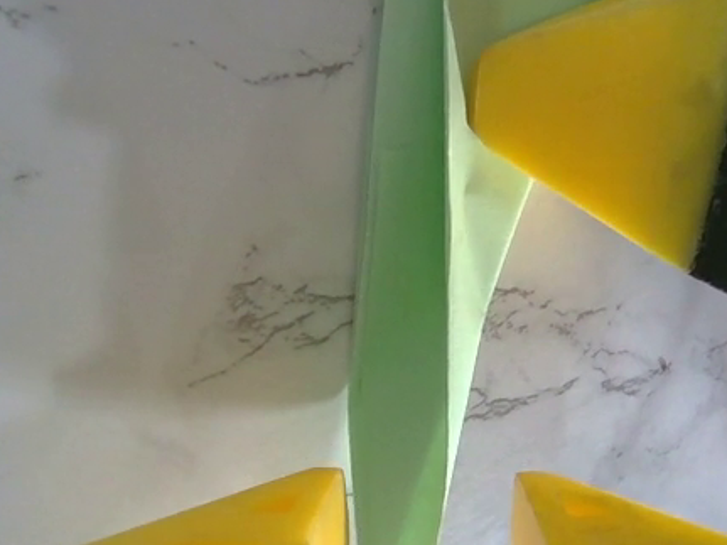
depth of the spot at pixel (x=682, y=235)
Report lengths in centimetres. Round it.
8 cm

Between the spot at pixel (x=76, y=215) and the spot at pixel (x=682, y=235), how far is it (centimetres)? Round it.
8 cm

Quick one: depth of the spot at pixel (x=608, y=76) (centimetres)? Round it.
8 cm

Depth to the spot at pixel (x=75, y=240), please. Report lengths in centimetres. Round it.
9 cm

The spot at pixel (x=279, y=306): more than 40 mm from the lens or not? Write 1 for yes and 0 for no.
1

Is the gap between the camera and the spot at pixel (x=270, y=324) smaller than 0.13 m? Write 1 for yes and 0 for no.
1

